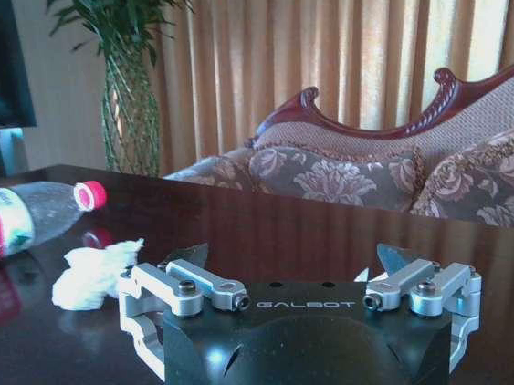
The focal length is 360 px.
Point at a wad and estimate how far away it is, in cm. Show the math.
Location: (91, 274)
Edges: (94, 248), (102, 304)
Size in the image = sqrt((102 - 94)^2 + (304 - 248)^2) = 57 px
Real size ≈ 4.1 cm
Distance from the camera = focal length * real size / size in the image = 360 * 4.1 / 57 = 25.9 cm
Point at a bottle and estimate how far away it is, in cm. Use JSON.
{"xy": [29, 213], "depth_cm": 33.3}
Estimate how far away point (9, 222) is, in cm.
31.8
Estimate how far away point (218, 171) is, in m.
1.476
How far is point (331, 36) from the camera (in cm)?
208.9
